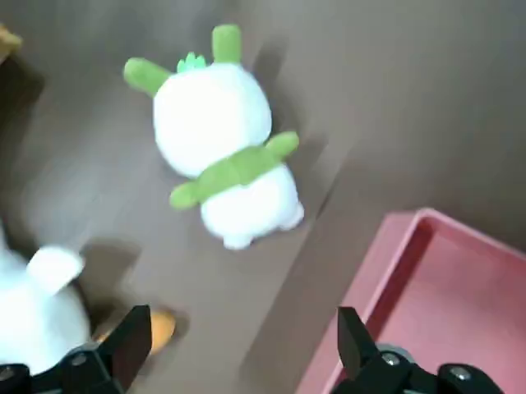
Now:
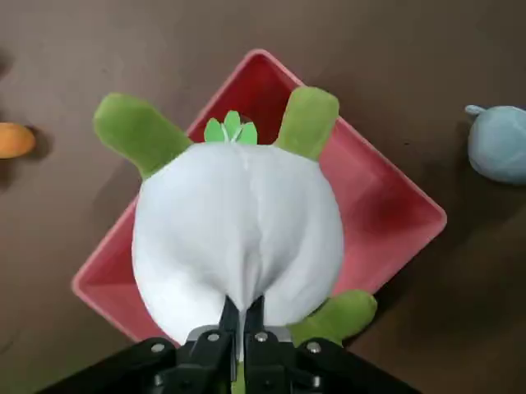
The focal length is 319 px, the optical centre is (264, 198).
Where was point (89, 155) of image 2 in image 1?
[231, 332]
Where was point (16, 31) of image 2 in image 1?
[143, 234]
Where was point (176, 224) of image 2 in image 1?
out of view
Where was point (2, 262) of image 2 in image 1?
out of view
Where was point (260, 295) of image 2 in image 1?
moved
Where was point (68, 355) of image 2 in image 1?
out of view
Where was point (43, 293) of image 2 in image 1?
out of view
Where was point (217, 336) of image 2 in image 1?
on the gripper
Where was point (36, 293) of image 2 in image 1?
out of view
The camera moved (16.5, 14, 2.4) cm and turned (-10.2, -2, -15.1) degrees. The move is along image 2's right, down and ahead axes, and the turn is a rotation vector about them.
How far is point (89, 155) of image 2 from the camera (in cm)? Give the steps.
Match in image 1: (231, 332)
Lens distortion: small
Without the rotation = (231, 332) rotated by (10.2, 2, 15.1) degrees = (219, 259)
Shift in x = 219 - 89 = 130 px
Pixels from centre = 219 - 264 = -45 px
Depth = (focal length × move right - pixels from centre × move ahead) / shift = (319 × 16.5 - (-45) × 2.4) / 130 = (5263.5 - (-108)) / 130 = 5371.5 / 130 = 41.3 cm
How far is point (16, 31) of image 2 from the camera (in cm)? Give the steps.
Match in image 1: (143, 234)
Lens distortion: small
Without the rotation = (143, 234) rotated by (10.2, 2, 15.1) degrees = (157, 147)
Shift in x = 157 - 16 = 141 px
Pixels from centre = 157 - 264 = -107 px
Depth = (focal length × move right - pixels from centre × move ahead) / shift = (319 × 16.5 - (-107) × 2.4) / 141 = (5263.5 - (-256.8)) / 141 = 5520.3 / 141 = 39.2 cm
